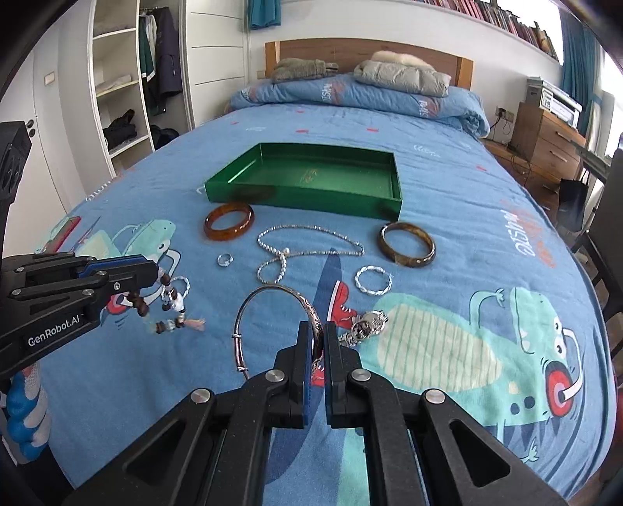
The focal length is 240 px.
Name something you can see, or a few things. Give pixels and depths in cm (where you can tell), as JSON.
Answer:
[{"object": "empty green tray", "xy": [304, 197], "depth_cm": 32.3}, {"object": "wardrobe", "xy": [121, 86]}, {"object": "small ring", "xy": [225, 260]}, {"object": "brown bead bracelet", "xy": [168, 308]}, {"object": "amber bangle", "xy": [229, 221]}, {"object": "dark brown bangle", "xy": [407, 245]}]

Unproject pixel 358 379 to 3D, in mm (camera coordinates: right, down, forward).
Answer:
(13, 36, 69)

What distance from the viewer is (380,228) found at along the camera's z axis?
0.305 m

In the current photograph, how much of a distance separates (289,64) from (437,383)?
163.7 cm

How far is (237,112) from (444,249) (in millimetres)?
1269

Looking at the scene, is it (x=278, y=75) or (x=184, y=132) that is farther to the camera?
(x=184, y=132)

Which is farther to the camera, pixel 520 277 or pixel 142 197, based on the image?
pixel 142 197

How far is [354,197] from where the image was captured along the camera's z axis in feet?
0.997

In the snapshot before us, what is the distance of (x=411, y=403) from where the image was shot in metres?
0.062

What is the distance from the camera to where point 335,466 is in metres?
0.129

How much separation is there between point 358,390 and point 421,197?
1.265ft

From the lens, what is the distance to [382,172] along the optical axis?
437 mm

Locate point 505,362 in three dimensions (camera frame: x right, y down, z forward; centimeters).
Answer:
(19.0, 9.8, 17.2)

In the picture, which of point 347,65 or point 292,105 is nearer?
point 292,105

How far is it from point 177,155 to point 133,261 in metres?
0.647

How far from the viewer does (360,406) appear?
6.3cm

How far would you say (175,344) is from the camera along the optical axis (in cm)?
19.7

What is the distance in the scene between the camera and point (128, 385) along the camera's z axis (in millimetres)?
161
